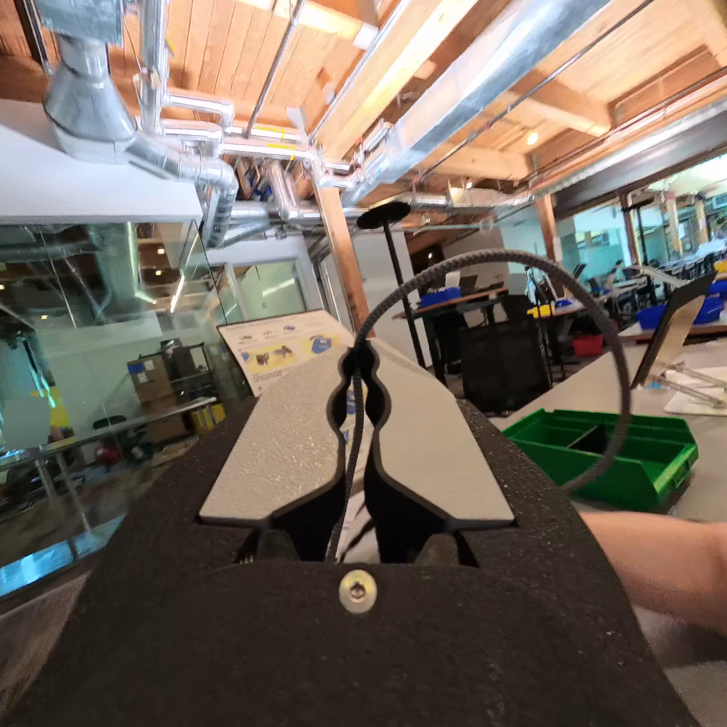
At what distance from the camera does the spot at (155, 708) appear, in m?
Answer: approximately 0.038m
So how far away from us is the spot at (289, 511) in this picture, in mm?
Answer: approximately 64mm
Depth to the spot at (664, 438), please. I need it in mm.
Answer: approximately 649mm
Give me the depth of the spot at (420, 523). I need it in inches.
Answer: approximately 2.6in
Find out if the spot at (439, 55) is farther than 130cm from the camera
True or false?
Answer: true
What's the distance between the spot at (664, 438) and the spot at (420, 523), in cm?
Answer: approximately 84.0cm
